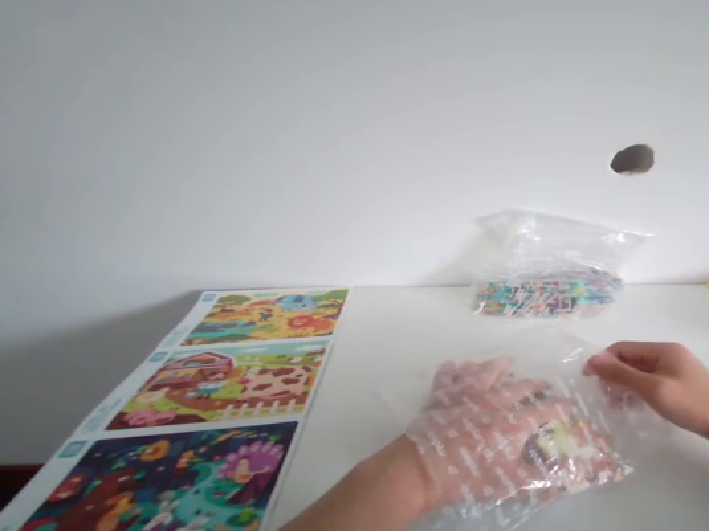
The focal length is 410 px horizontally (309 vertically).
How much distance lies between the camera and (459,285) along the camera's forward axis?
528 millimetres

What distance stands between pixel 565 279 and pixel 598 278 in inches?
1.53

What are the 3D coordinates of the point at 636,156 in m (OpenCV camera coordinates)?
(0.277, -0.154, 0.365)

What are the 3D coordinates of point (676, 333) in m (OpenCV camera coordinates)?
(0.332, 0.095, 0.353)

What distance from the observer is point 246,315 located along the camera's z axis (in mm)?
556

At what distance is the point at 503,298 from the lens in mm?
451

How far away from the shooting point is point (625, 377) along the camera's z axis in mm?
243

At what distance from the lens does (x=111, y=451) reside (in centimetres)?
40.2

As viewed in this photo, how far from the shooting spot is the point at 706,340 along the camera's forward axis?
1.096 feet

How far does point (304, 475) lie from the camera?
0.326 metres

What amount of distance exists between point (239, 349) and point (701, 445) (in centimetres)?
44.4

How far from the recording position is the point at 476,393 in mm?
278

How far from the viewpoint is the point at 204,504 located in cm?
33.1

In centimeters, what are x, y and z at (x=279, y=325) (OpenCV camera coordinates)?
(-7.7, 9.0, 52.4)

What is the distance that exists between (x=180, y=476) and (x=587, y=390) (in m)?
0.312
